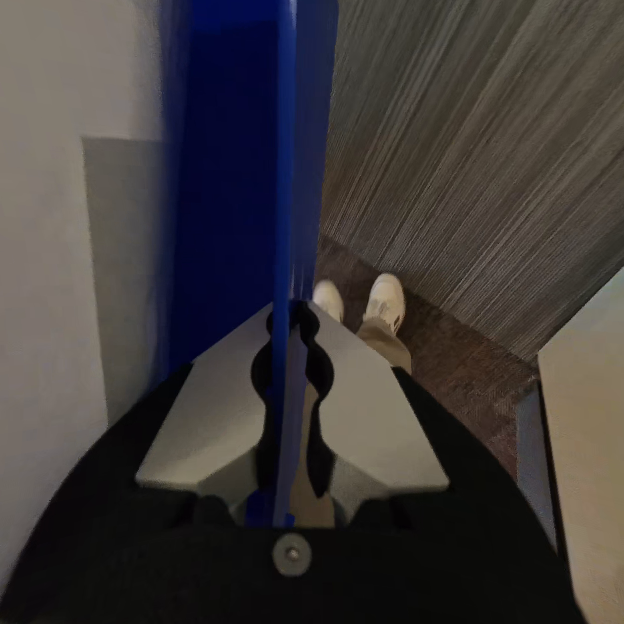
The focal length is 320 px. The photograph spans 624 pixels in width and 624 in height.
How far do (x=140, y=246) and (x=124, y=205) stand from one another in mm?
12

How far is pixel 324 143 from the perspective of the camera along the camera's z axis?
175 mm

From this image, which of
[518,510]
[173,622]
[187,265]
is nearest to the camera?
[173,622]

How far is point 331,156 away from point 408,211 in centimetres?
26.7

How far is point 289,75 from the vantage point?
0.101 m

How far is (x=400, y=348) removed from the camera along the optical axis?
0.830 meters

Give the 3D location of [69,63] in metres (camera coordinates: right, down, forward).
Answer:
(-0.047, -0.048, 0.063)

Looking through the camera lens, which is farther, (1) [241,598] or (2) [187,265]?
(2) [187,265]

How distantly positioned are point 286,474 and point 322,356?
95mm

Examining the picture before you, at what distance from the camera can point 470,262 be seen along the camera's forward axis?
85.3cm

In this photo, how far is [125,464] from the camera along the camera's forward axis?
0.206 ft

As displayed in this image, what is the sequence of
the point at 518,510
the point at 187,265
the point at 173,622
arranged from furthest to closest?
the point at 187,265, the point at 518,510, the point at 173,622

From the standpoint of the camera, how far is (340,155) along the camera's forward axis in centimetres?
92.4

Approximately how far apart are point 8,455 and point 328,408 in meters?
0.067

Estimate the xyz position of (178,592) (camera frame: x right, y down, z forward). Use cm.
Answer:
(-1.9, 4.0, 4.2)

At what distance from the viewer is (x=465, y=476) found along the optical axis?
0.214 feet

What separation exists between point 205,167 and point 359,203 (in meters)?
0.782

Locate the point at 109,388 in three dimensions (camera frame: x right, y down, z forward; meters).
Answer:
(-0.054, 0.020, 0.081)

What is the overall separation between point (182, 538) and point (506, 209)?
2.984 ft

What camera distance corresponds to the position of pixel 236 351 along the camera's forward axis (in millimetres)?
98

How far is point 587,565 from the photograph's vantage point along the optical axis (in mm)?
351

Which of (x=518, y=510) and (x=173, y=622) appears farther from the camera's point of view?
(x=518, y=510)

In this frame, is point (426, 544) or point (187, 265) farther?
point (187, 265)
